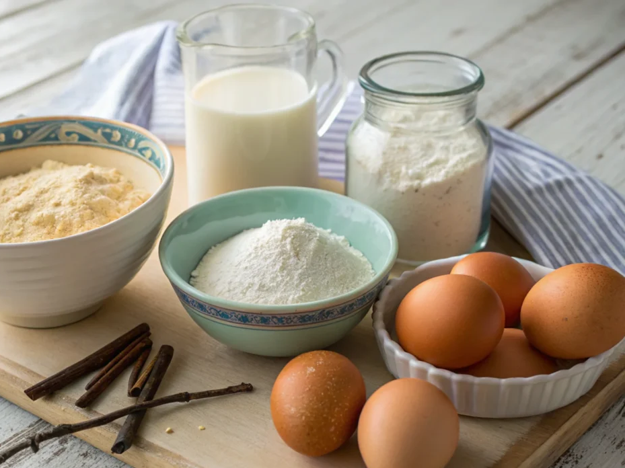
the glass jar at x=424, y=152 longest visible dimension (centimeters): 12.0
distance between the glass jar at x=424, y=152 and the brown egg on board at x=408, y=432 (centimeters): 22.3
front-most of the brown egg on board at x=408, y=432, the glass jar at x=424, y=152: brown egg on board
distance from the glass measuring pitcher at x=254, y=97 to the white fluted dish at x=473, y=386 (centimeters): 25.5
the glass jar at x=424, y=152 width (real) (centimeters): 8.5
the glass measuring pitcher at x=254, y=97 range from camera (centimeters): 75.7
